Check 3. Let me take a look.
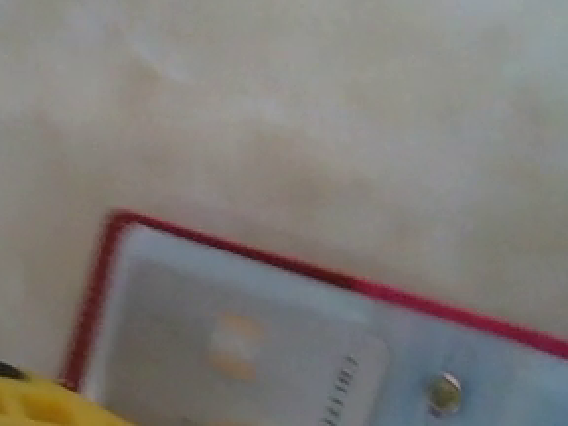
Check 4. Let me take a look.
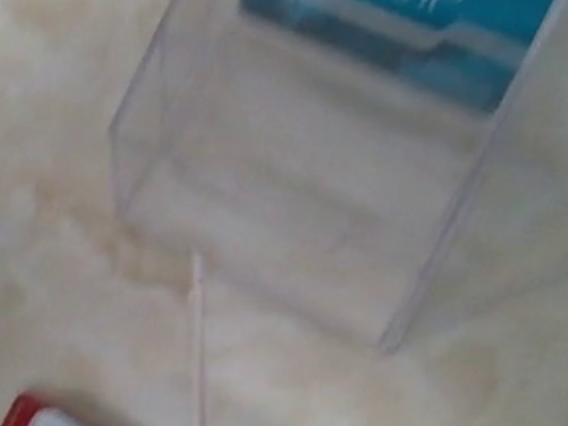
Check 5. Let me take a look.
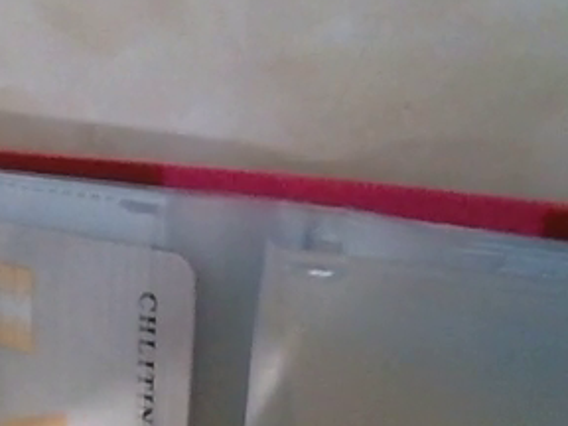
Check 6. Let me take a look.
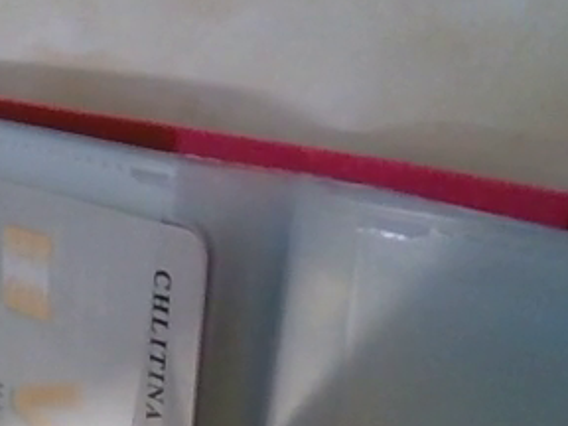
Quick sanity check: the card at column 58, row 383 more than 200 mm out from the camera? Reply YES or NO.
NO.
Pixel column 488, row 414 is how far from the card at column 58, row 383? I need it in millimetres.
57 mm.
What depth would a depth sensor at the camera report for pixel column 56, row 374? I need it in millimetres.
102 mm.
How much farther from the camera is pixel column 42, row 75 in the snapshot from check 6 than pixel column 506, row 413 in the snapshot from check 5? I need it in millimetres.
30 mm.
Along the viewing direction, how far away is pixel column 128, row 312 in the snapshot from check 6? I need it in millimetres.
95 mm.
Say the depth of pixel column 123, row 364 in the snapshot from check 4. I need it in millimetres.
258 mm.
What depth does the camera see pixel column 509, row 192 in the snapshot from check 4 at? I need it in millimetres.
269 mm.
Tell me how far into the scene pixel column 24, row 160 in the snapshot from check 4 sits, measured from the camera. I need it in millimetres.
283 mm.
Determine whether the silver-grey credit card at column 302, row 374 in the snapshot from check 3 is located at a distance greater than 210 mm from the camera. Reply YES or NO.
NO.
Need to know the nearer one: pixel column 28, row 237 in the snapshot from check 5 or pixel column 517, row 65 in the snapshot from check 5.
Pixel column 517, row 65 in the snapshot from check 5.
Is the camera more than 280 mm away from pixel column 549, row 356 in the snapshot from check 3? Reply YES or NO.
NO.
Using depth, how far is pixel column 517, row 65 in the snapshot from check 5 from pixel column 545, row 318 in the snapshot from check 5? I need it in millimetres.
23 mm.
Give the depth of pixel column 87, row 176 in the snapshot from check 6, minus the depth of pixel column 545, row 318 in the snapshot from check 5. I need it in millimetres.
24 mm.
